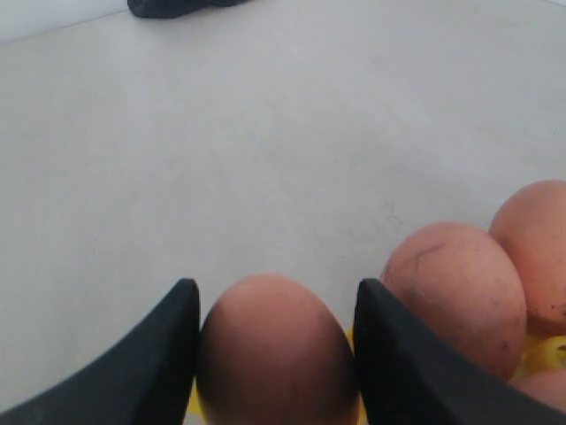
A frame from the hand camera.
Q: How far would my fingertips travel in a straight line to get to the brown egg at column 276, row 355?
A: 2.1 centimetres
